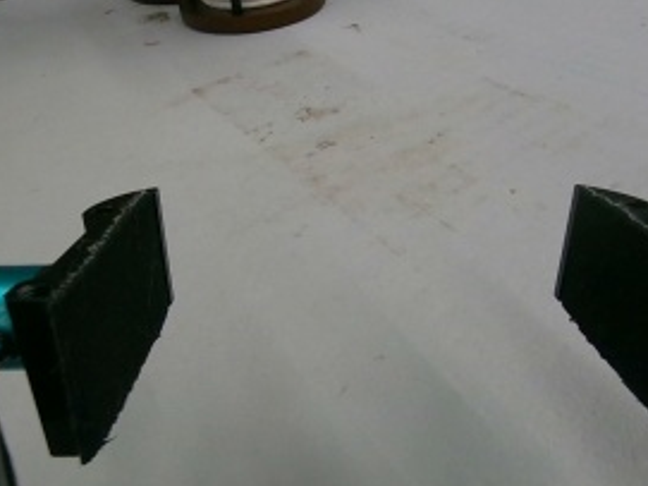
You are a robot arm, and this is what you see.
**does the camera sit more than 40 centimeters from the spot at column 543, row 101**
No

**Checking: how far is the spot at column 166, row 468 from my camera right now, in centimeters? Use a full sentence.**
Measured from the camera, the spot at column 166, row 468 is 12.8 centimeters away.

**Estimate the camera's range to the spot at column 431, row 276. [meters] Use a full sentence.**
From the lens, the spot at column 431, row 276 is about 0.168 meters away.

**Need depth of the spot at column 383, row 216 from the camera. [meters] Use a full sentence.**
The camera sees the spot at column 383, row 216 at a depth of 0.193 meters.

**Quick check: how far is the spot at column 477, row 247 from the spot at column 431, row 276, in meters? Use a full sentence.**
The spot at column 477, row 247 and the spot at column 431, row 276 sit about 0.021 meters from each other.

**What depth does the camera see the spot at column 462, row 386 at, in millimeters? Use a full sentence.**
Relative to the camera, the spot at column 462, row 386 sits at a depth of 137 millimeters.

